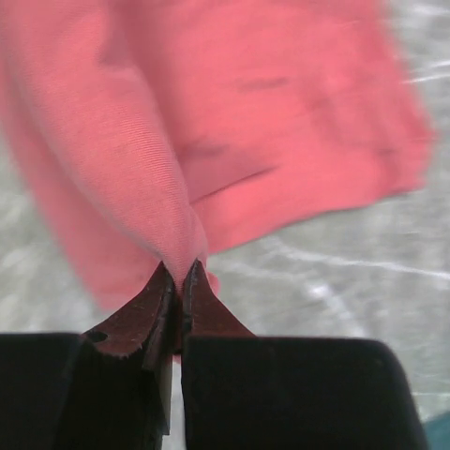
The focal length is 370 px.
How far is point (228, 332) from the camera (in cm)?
7.8
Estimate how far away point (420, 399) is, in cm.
34.2
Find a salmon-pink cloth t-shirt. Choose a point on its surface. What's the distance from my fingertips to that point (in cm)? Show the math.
Where the fingertips would meet: pixel (181, 269), depth: about 14.9 cm
Salmon-pink cloth t-shirt: pixel (175, 128), depth: about 25.4 cm
Forward = object depth - fingertip depth = 25.4 - 14.9 = 10.5 cm
Right of the fingertips: about -0.8 cm
Down from the fingertips: about -8.3 cm
Total distance = sqrt(forward^2 + right^2 + down^2) = sqrt(10.5^2 + (-0.8)^2 + (-8.3)^2) = 13.4 cm
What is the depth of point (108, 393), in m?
0.04
